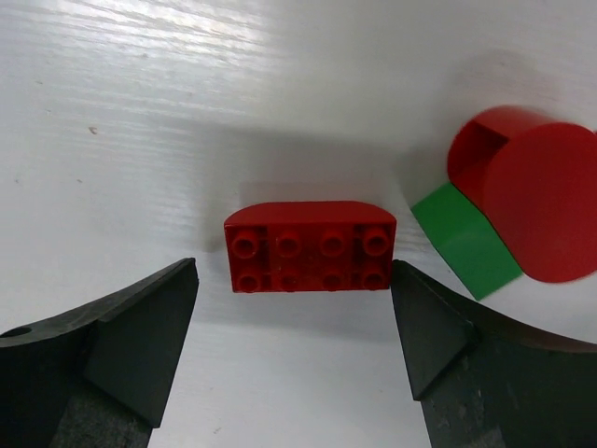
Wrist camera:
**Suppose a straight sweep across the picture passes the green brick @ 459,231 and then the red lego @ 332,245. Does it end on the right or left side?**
left

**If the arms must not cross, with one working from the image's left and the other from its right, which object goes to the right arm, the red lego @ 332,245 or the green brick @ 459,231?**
the green brick

